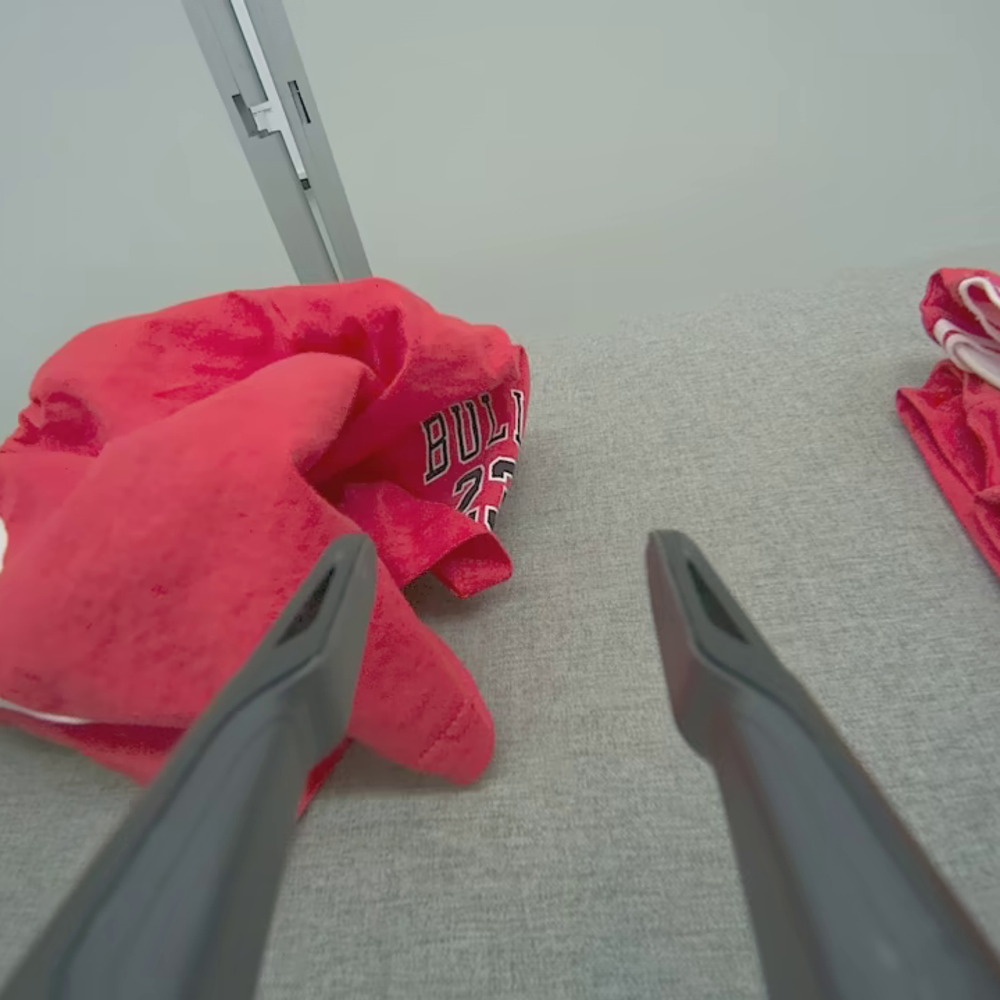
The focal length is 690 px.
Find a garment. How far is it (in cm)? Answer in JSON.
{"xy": [49, 581], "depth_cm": 16.4}
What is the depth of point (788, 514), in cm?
23.6
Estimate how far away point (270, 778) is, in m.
0.071
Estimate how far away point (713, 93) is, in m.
0.589
